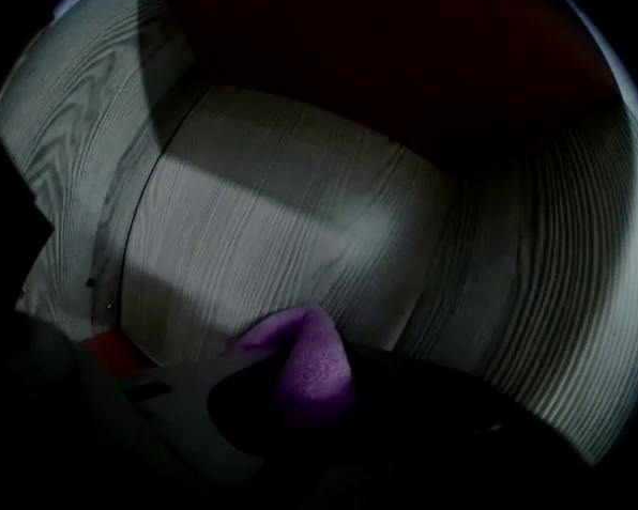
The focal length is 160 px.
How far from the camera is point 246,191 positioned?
0.359ft

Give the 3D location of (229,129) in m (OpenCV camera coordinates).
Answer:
(-0.077, -0.109, 0.109)

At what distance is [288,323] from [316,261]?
4.8 centimetres

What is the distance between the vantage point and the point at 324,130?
0.111m

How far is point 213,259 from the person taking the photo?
0.108 meters

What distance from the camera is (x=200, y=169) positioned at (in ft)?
0.354

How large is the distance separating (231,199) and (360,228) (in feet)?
0.319

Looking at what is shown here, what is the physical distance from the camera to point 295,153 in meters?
0.111

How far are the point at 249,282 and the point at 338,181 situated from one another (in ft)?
0.319

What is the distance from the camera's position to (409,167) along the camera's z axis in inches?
4.44

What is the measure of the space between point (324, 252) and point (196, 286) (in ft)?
0.338

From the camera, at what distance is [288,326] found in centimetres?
10.6

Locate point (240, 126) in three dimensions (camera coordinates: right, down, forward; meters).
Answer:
(-0.068, -0.110, 0.109)

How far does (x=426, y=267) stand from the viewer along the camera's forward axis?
0.112 meters

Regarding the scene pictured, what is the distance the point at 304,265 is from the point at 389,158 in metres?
0.106

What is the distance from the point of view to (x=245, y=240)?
109mm

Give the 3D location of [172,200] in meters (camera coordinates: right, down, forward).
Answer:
(-0.125, -0.047, 0.107)

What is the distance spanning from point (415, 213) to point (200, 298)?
180 millimetres
